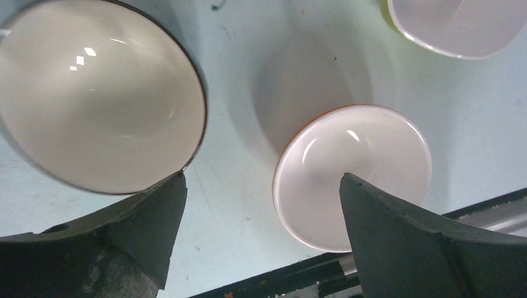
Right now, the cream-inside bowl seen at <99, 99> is 14.5 centimeters from the gripper tips.
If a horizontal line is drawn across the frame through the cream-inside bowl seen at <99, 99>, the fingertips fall below it.
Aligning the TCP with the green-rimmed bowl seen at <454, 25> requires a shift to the right.
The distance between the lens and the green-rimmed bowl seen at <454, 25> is 19.4 centimeters.
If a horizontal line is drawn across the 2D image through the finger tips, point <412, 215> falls below it.
